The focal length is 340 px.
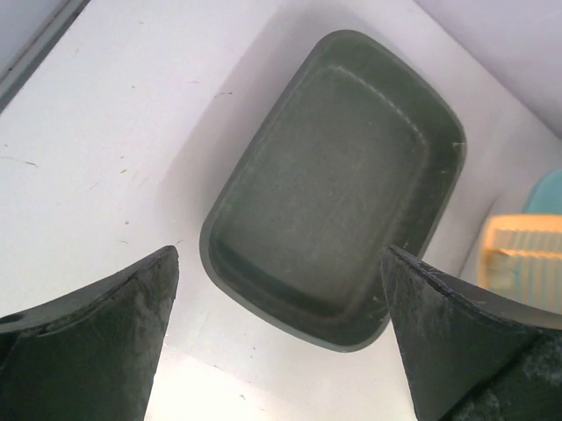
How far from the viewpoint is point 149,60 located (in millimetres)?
394

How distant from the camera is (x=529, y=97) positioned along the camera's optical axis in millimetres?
575

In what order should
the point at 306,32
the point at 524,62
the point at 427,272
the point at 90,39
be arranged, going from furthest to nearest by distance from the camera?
1. the point at 524,62
2. the point at 306,32
3. the point at 90,39
4. the point at 427,272

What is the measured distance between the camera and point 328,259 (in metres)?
0.458

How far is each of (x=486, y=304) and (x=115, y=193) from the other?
38.2cm

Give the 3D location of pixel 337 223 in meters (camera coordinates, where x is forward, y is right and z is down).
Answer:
(0.463, 0.073, 0.016)

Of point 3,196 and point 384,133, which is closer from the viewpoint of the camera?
point 3,196

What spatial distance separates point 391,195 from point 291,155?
0.160 metres

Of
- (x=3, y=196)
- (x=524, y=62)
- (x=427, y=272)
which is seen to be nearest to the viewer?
(x=427, y=272)

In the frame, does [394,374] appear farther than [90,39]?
Yes

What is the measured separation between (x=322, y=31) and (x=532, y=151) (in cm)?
42.4

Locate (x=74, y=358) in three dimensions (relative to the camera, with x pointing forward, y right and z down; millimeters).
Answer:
(75, -47, 33)

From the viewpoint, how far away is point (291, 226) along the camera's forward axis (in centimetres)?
44.2

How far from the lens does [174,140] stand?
1.314 ft

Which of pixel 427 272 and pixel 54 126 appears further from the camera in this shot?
pixel 54 126

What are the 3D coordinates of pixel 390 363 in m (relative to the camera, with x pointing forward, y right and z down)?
(0.488, 0.153, 0.219)

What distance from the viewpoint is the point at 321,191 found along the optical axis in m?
0.457

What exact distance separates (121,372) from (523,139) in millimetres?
691

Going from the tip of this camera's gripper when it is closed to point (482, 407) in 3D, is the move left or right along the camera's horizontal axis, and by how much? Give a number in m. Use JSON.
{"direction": "right", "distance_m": 0.047}

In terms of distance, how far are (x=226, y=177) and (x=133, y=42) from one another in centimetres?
18.7

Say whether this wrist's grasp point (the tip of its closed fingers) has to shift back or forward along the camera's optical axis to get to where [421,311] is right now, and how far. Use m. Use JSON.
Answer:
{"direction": "back", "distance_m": 0.043}

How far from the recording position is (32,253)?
353 millimetres

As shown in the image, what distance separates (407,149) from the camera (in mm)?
501

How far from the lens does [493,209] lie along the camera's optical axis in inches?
21.18

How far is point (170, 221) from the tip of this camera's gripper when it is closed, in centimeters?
28.0

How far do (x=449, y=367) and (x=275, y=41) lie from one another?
44.5 cm

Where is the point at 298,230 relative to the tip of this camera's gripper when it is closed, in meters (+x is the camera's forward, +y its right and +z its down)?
(0.296, 0.021, 0.006)
